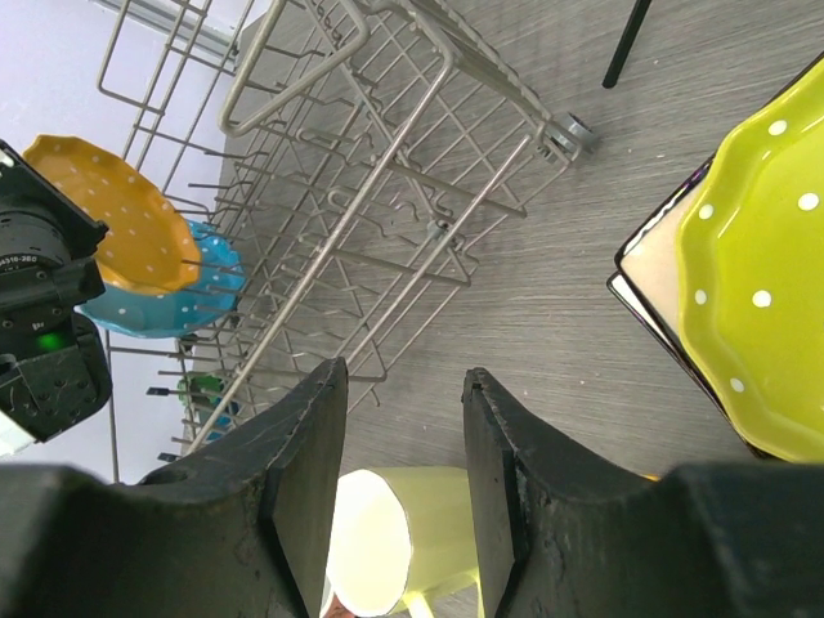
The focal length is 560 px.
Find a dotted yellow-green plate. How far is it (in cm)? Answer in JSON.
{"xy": [147, 250], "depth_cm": 57.6}
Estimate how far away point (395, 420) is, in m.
0.49
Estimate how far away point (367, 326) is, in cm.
52.9
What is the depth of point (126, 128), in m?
0.84
